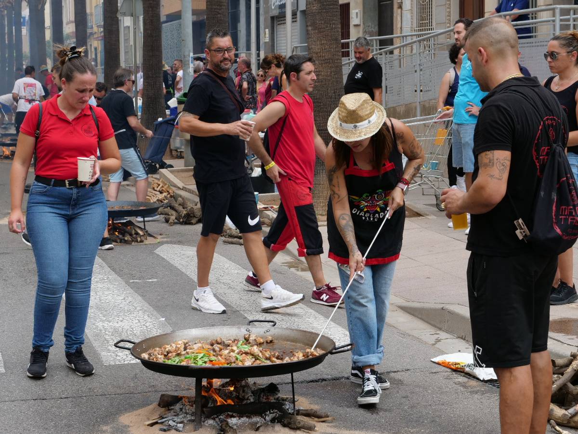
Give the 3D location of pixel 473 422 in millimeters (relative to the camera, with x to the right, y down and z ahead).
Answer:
(1034, 1153, 4633)

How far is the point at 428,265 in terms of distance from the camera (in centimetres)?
864

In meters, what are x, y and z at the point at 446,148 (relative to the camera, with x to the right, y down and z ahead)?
(2.16, -0.94, 11.36)

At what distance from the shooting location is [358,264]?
190 inches

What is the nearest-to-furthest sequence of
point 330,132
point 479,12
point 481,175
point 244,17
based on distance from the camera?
point 481,175 → point 330,132 → point 479,12 → point 244,17

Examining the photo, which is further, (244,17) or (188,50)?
(244,17)

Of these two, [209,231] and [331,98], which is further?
[331,98]

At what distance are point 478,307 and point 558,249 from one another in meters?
0.45

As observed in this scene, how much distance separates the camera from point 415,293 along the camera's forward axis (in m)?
7.60

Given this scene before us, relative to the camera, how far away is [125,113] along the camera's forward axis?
36.5 feet

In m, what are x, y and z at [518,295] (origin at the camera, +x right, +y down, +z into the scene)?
(1.04, 0.36, 3.75)

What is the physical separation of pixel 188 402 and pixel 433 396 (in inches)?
60.1

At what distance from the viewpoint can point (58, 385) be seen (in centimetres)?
524

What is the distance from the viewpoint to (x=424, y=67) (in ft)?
54.1

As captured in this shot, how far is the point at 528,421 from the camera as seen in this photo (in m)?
3.75

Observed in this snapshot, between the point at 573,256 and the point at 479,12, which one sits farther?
the point at 479,12

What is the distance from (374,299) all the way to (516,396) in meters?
1.47

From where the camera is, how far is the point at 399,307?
7.30 m

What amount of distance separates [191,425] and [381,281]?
1489mm

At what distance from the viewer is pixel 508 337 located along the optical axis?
374 centimetres

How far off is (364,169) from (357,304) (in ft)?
2.66

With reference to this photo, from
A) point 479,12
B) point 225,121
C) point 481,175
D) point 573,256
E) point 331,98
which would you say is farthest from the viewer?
point 479,12

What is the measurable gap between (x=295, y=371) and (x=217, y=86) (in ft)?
10.5
